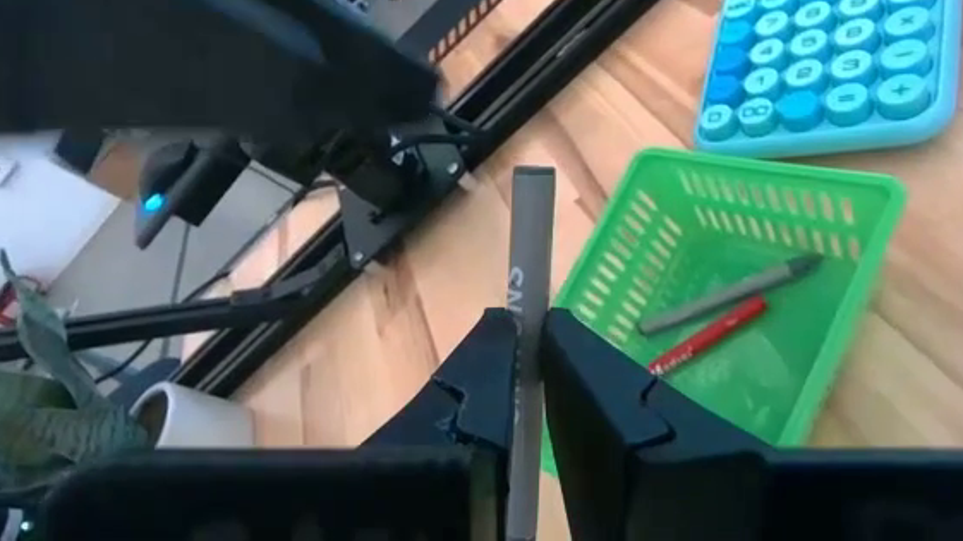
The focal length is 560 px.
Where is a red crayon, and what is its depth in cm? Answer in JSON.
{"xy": [749, 310], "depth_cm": 25.1}
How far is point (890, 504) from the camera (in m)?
0.04
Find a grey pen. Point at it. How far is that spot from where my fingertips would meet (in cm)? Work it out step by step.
Where the fingertips would meet: pixel (531, 330), depth ≈ 10.9 cm
Grey pen: pixel (799, 267), depth ≈ 24.7 cm
Forward = object depth - fingertip depth = 24.7 - 10.9 = 13.8 cm
Right of the fingertips ≈ 13.3 cm
Down from the fingertips ≈ -0.4 cm
Straight-line distance = √(forward² + right² + down²) = √(13.8² + 13.3² + (-0.4)²) = 19.2 cm
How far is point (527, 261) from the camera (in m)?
0.10
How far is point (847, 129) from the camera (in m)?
0.25
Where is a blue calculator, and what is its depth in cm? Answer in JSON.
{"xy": [836, 50], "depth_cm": 27.0}
